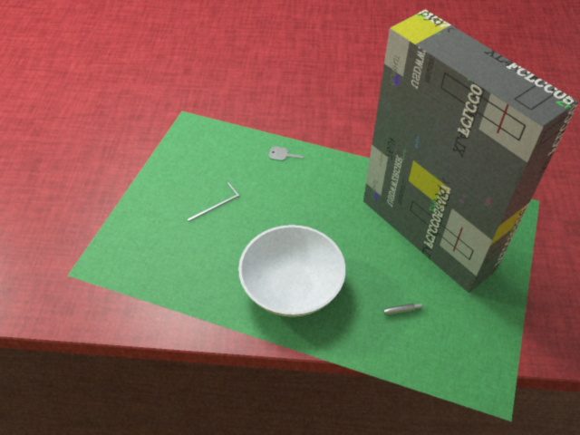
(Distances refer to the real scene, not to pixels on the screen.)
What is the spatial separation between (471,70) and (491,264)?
0.265 m

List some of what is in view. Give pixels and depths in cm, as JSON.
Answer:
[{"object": "hex key", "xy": [217, 205], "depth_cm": 85.2}, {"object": "box", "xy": [459, 145], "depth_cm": 64.3}]

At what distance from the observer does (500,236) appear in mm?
692

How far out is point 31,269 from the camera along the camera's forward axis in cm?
78.7

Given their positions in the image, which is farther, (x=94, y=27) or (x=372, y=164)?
(x=94, y=27)

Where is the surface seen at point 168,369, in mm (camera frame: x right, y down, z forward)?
(-310, 387, 1537)

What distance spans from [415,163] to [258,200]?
0.244 m

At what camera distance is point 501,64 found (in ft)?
1.961

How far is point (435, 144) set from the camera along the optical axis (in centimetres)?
67.3

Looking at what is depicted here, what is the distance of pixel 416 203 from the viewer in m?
0.758

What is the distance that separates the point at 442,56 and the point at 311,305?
329 mm

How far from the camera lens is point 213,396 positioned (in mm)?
1493

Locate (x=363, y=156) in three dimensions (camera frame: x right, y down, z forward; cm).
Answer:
(11.2, -9.3, 91.8)

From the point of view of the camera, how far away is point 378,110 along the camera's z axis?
2.376ft

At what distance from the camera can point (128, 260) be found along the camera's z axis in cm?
79.6

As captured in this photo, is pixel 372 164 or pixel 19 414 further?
pixel 19 414

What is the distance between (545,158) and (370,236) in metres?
0.274

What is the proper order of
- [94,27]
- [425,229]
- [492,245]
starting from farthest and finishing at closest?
[94,27]
[425,229]
[492,245]
